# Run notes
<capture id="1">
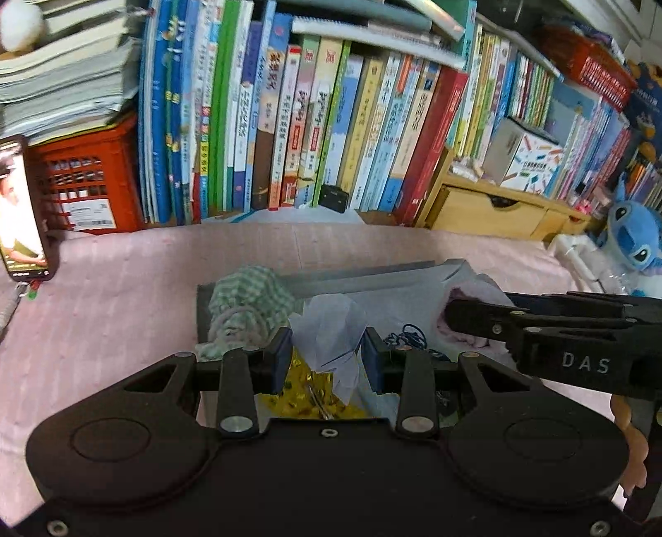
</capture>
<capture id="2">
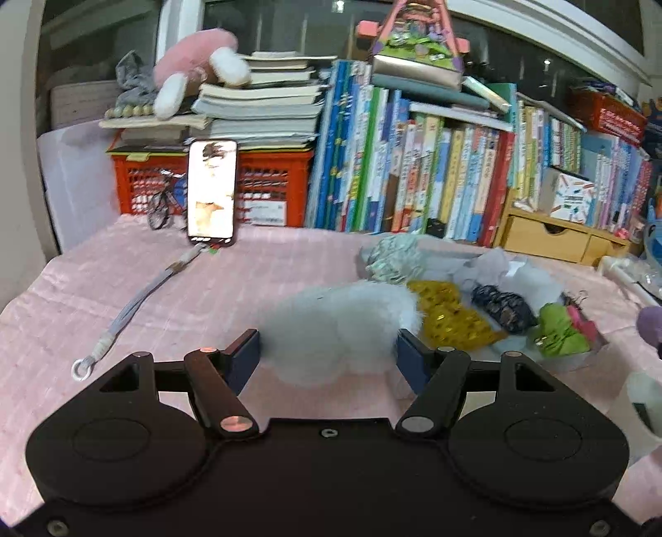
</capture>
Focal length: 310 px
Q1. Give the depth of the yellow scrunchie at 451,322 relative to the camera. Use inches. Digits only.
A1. 10.9

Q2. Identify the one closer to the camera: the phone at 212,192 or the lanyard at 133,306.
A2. lanyard

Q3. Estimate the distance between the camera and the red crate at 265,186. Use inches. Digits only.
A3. 18.9

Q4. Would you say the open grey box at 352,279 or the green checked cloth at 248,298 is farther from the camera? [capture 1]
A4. open grey box

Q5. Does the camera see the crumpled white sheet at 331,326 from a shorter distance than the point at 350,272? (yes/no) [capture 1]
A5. Yes.

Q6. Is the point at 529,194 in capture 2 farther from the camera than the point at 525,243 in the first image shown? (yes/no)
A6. Yes.

